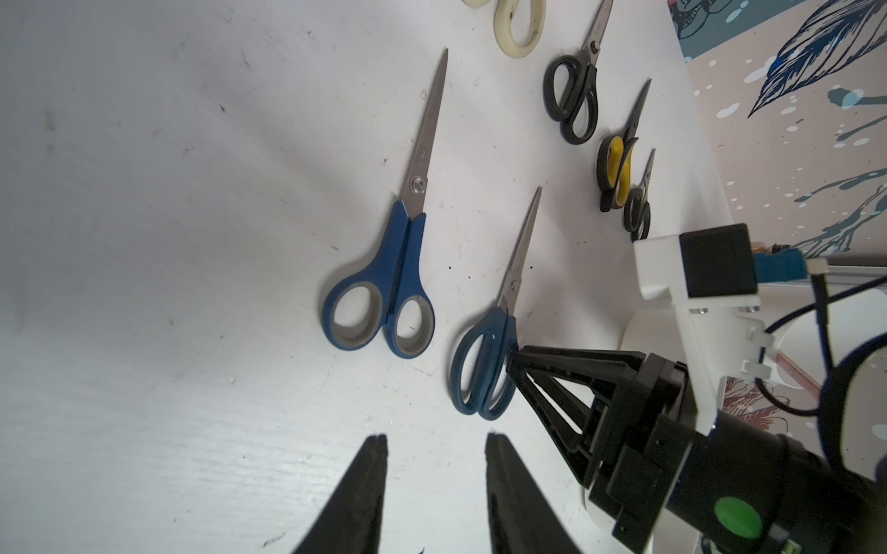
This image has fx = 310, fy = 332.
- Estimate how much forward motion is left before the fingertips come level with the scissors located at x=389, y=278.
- 8.6 cm
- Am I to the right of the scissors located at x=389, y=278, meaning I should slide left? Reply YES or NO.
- YES
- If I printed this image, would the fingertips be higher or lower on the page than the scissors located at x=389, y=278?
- lower
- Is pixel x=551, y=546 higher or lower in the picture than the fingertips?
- lower
